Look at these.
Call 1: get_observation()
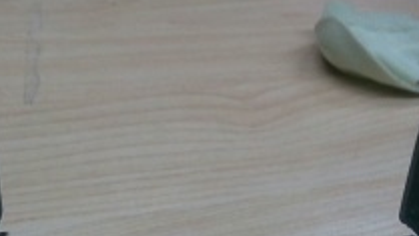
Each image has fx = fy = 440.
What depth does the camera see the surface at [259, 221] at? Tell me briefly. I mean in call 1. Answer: Its depth is about 0.180 metres.
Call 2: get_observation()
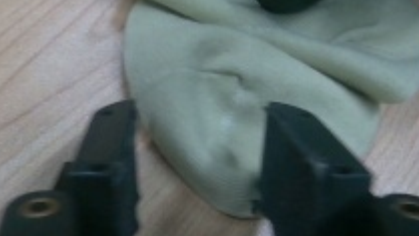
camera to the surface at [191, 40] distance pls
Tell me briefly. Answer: 0.112 metres, roughly.
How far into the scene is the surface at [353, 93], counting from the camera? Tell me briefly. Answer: Roughly 0.119 metres from the viewpoint.
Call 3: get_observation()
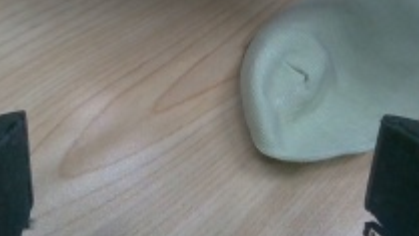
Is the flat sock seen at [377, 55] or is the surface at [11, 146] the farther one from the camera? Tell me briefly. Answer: Looks like the flat sock seen at [377, 55].
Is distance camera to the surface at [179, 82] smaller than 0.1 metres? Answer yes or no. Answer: No.
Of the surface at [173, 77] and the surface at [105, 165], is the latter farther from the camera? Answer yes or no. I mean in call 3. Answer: No.
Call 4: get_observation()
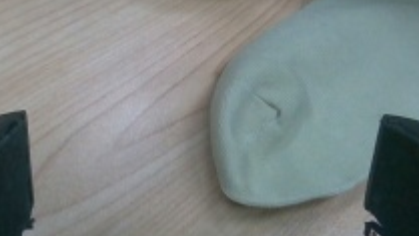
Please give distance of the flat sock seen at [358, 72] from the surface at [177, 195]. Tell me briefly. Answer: That's roughly 0.098 metres.
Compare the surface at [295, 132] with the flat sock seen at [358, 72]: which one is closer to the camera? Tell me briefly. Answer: The surface at [295, 132] is closer to the camera.
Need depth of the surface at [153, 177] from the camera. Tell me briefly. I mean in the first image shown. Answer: Around 0.195 metres.
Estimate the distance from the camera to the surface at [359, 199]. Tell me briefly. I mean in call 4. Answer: I'd estimate 0.152 metres.
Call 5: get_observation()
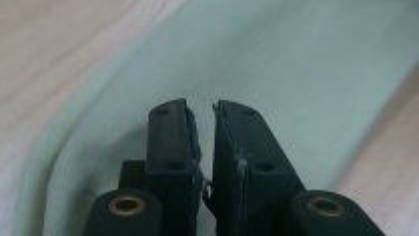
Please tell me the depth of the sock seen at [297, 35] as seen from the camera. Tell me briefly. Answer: Maybe 0.150 metres.
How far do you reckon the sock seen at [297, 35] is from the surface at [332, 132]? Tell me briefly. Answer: My estimate is 0.037 metres.
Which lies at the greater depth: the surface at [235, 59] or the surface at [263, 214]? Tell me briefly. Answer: My answer is the surface at [235, 59].
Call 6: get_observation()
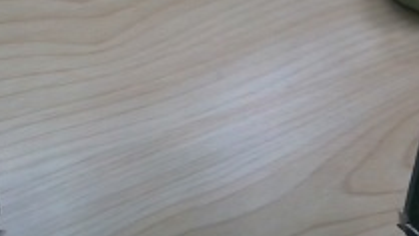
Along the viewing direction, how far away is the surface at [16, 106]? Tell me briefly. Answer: About 0.148 metres from the camera.
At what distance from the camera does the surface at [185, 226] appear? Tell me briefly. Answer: That's 0.136 metres.
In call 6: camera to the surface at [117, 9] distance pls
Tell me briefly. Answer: It's about 0.185 metres away.
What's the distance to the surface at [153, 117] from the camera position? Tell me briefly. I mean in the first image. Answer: About 0.232 metres.
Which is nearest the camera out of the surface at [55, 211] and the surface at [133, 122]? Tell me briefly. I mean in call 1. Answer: Should be the surface at [55, 211].
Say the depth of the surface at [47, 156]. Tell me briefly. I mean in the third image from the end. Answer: Approximately 0.130 metres.
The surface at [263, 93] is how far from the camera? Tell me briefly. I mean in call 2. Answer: Estimated at 0.110 metres.
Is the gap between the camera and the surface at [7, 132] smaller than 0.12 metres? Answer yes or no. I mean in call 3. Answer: Yes.
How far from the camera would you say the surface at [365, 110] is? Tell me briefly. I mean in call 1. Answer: Close to 0.250 metres.
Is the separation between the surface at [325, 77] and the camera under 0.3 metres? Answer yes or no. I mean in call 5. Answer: Yes.
